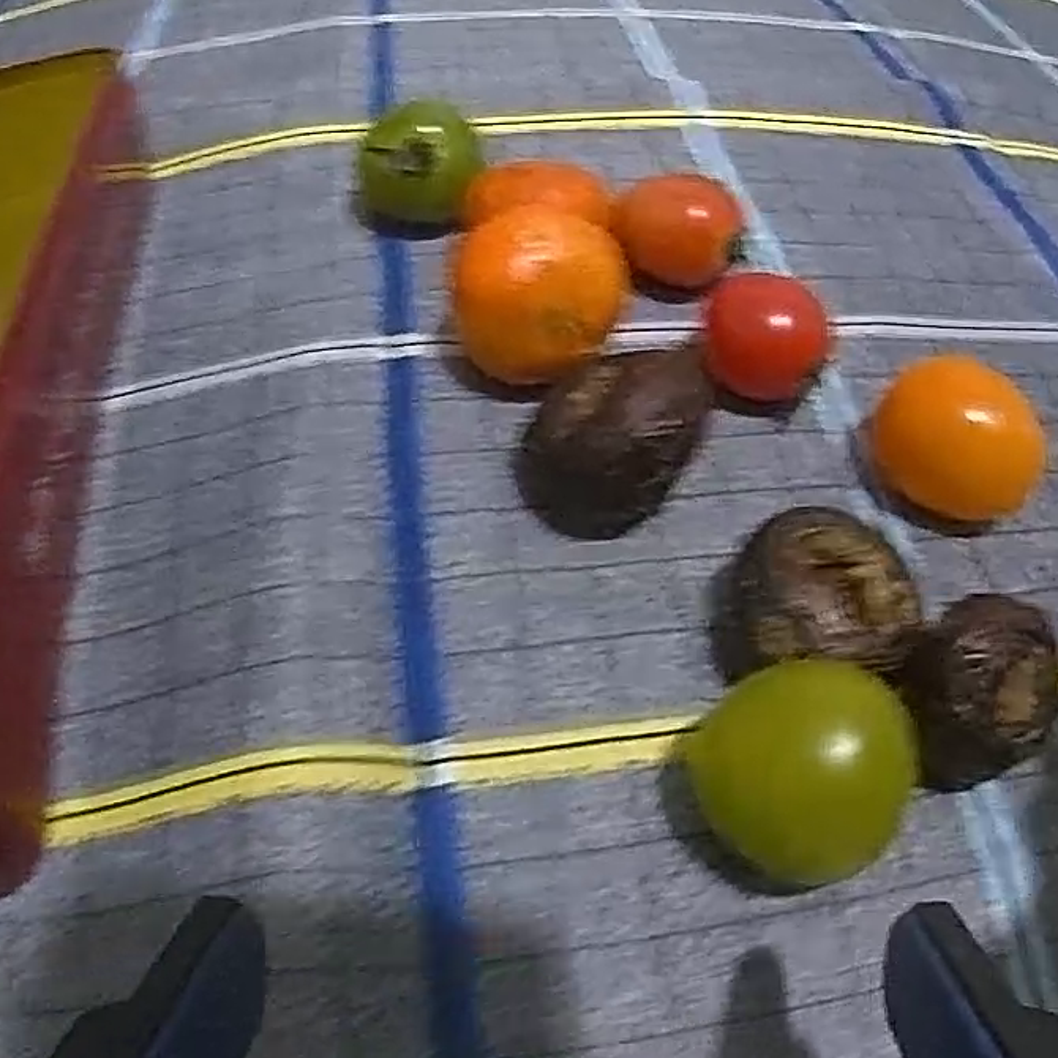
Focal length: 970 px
When handing tools across in bottom-to-top image order, which of the dark brown fruit @ [608, 446] or the green fruit @ [801, 766] passes over last?
the dark brown fruit

Consider two statements: the green fruit @ [801, 766] is to the right of the dark brown fruit @ [608, 446], and the green fruit @ [801, 766] is to the left of the dark brown fruit @ [608, 446]. Which statement holds, the first claim or the second claim?
the first claim

Suppose someone exchanges the positions of the green fruit @ [801, 766] and the dark brown fruit @ [608, 446]; where would the dark brown fruit @ [608, 446] sit relative to the green fruit @ [801, 766] in the photo, left or right?
right

